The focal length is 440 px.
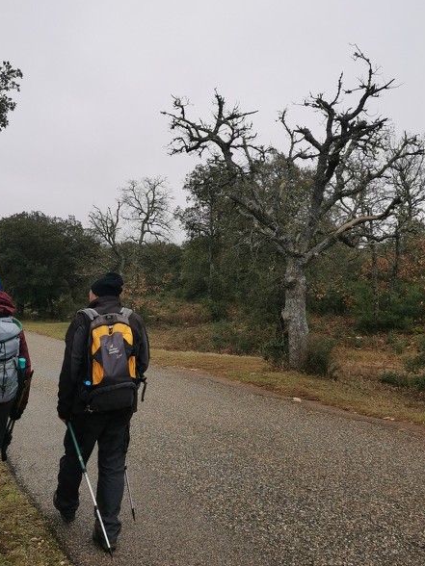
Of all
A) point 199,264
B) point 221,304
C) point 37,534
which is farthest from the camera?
point 199,264

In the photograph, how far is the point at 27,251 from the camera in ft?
110

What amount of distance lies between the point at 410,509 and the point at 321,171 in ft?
32.2

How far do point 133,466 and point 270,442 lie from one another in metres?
1.95

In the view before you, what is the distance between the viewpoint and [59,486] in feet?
11.9

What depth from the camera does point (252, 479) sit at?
4662 millimetres

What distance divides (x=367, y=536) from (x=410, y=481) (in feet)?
4.81

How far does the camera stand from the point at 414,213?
12850 millimetres

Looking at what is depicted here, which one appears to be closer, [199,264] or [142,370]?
[142,370]

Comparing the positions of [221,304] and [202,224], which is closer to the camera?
[221,304]

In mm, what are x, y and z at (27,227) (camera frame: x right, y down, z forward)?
(-14404, -4315, 33576)

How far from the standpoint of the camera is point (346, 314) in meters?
25.0

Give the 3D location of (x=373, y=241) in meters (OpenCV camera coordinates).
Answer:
(4.91, -1.29, 13.72)

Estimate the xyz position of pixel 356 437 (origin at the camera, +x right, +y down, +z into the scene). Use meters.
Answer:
(2.02, 2.18, 6.38)

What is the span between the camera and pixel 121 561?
10.2 feet

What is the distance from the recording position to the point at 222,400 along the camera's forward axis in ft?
27.8

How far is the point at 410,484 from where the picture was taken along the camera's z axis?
4769 millimetres

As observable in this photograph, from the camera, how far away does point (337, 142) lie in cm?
1224

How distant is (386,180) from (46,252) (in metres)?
26.7

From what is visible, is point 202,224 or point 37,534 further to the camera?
point 202,224

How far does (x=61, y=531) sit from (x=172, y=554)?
0.93 meters

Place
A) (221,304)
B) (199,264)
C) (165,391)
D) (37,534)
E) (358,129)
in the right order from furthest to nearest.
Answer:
(199,264) > (221,304) > (358,129) > (165,391) > (37,534)

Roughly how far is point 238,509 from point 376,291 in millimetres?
20646
